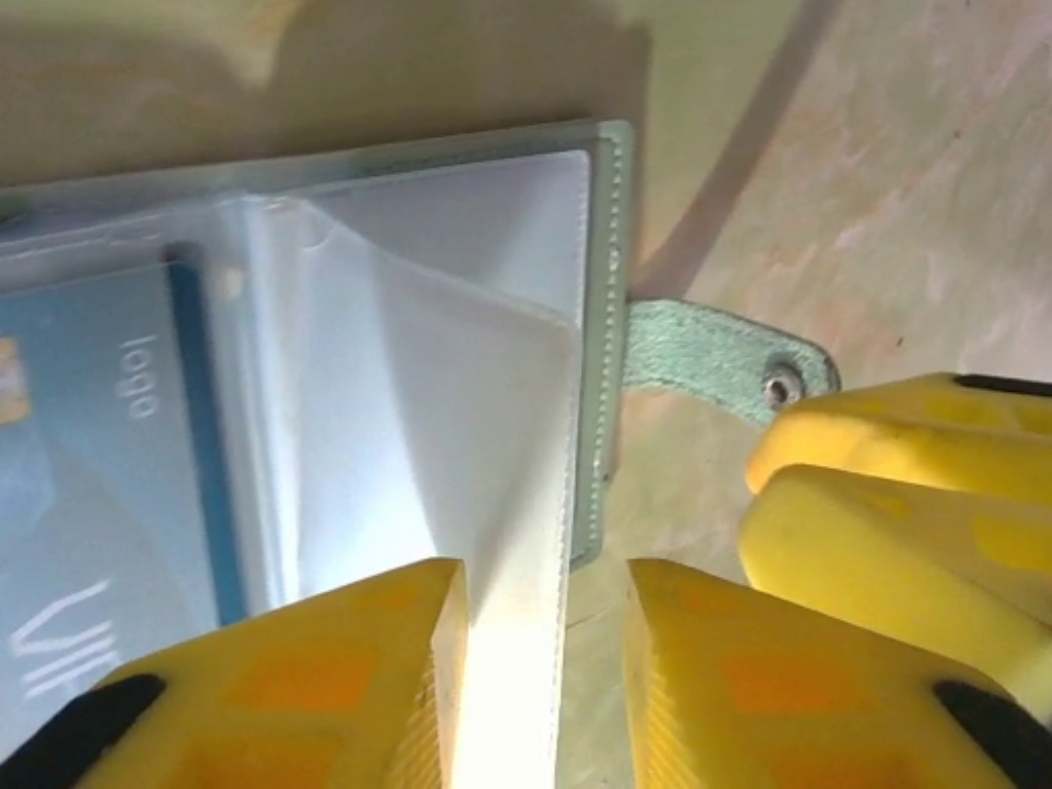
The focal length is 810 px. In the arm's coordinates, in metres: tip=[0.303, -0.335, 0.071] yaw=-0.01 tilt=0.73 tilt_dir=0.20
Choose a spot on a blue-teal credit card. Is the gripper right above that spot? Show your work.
Blue-teal credit card: pixel (56, 541)
Going straight down, the gripper lands at: (370, 415)
Offset right in the image ≈ -0.043 m
Offset up in the image ≈ -0.006 m
Image right, in the arm's axes = (cos(yaw), sin(yaw)) = (cos(-0.01), sin(-0.01)) = (1.000, -0.010)
Image up, in the arm's axes = (-sin(yaw), cos(yaw)) = (0.010, 1.000)
Move = offset right × image right + offset up × image up = -0.043 × (1.000, -0.010) + (-0.006) × (0.010, 1.000) = (-0.043, -0.006) m
New position = tip + move = (0.303, -0.335) + (-0.043, -0.006) = (0.260, -0.341) m
Distance to move = √((-0.043)² + (-0.006)²) = 0.043 m
Lined up (within 0.02 m)? 0.043 ≥ 0.02, so no
